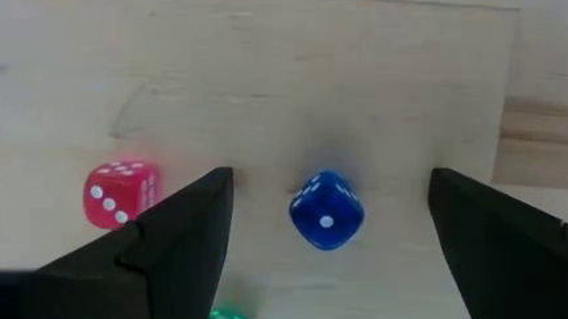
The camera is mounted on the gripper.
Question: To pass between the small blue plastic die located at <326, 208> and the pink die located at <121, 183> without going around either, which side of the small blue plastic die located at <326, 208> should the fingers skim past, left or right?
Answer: Left

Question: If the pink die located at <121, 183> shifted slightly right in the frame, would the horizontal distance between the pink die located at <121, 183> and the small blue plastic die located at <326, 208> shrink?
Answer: Yes

